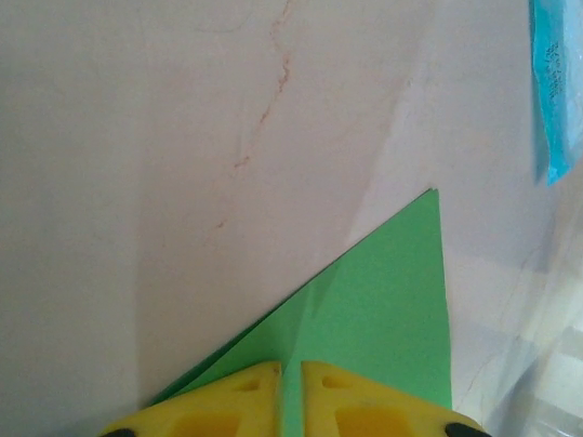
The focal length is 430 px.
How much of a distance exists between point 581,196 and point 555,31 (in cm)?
11.9

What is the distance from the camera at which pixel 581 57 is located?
17.4 centimetres

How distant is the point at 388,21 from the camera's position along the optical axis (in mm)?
100

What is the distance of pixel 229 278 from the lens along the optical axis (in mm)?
80

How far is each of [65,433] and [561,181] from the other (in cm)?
23.2

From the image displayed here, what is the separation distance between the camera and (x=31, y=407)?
0.059 m

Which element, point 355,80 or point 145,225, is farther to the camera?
point 355,80

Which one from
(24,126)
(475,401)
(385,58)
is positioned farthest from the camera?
(475,401)

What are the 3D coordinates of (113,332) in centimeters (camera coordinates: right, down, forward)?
(-2.8, 1.8, 6.6)

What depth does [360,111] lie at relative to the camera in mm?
98

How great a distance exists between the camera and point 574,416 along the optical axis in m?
0.355

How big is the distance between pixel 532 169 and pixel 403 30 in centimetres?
11.0

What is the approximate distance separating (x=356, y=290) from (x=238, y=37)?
0.066 meters

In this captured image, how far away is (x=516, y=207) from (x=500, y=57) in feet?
0.208

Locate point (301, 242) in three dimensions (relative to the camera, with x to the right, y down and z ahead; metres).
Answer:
(0.002, 0.005, 0.092)

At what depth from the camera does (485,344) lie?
0.179 m

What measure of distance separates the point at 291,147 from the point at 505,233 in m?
0.125

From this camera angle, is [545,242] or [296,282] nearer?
[296,282]

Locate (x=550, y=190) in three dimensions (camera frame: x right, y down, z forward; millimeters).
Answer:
(122, -13, 202)

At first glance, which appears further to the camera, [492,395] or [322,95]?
[492,395]

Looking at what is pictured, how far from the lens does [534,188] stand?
0.617 ft

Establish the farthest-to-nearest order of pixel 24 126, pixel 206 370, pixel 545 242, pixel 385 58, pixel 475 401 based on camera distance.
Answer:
pixel 545 242
pixel 475 401
pixel 385 58
pixel 206 370
pixel 24 126

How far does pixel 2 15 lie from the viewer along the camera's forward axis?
0.164ft
